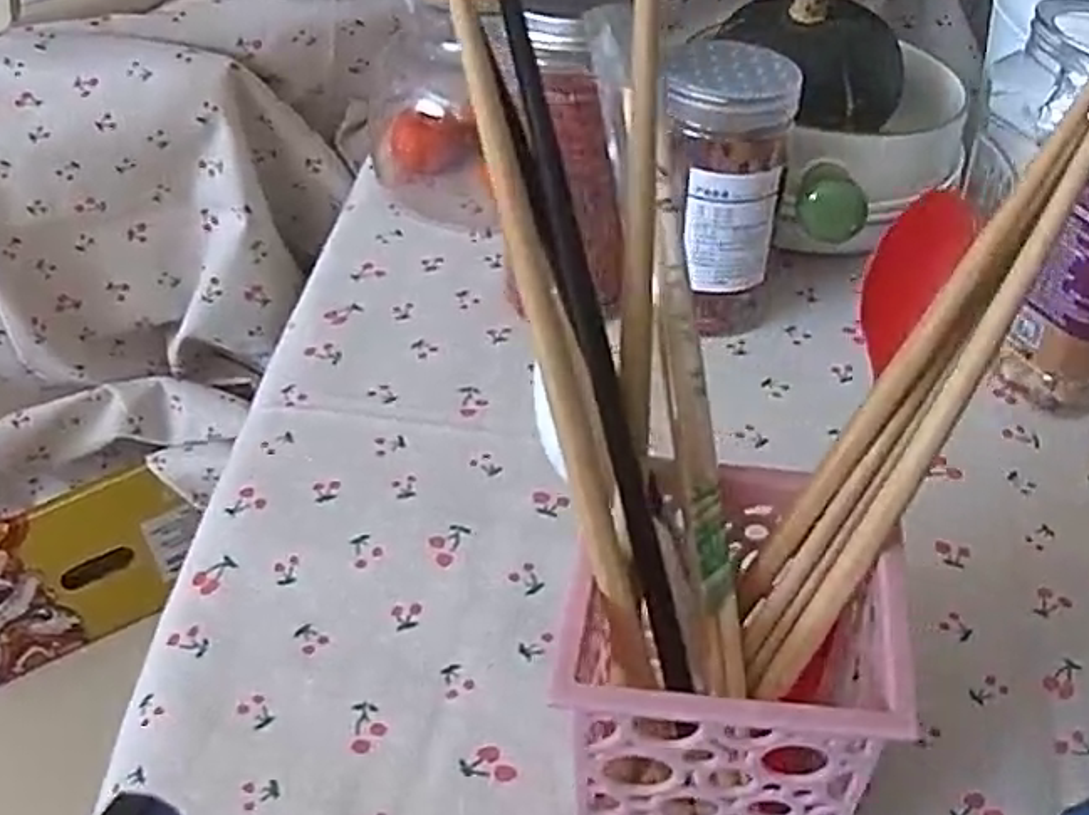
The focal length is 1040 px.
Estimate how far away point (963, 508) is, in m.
0.393
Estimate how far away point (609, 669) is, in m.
0.245
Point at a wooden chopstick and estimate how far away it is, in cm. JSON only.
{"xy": [883, 510], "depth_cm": 23.3}
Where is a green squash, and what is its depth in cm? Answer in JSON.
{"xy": [854, 71], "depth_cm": 46.0}
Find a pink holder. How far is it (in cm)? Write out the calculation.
Position in the image: (697, 797)
Edges: (572, 739), (915, 714)
Size in pixels = √((915 - 572)² + (739 - 714)²) = 344 px
Physical size ≈ 7.5 cm
Depth = focal length × physical size / size in pixels = 1040 × 7.5 / 344 = 22.7 cm
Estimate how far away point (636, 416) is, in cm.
22.9
